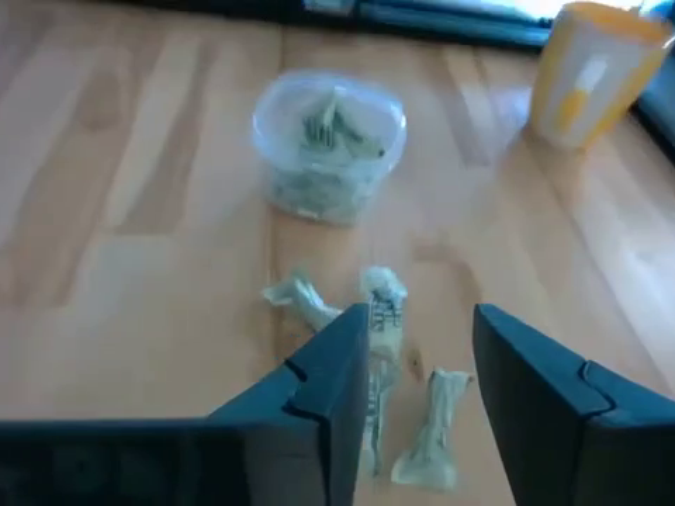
Tell me the sideways offset of the loose sachets near [380, 331] relative to the end effector. Use a full sentence. -> Relative to the jaws, the side-to-side position of the loose sachets near [380, 331] is 0.014 meters to the left.
Is the gripper going to be short of the loose sachets near [380, 331] even after moving 0.05 meters in the direction it points? (Y/N) -> Y
